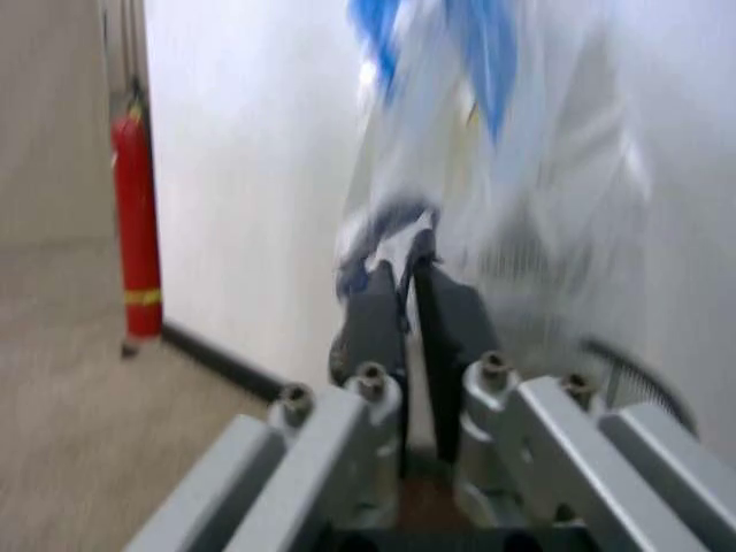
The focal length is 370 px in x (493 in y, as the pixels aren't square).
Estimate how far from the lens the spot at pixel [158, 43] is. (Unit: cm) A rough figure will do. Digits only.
82
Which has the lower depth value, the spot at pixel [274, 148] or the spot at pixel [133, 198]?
spot at pixel [274, 148]
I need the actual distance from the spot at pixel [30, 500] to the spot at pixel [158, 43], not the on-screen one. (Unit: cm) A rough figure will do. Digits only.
70
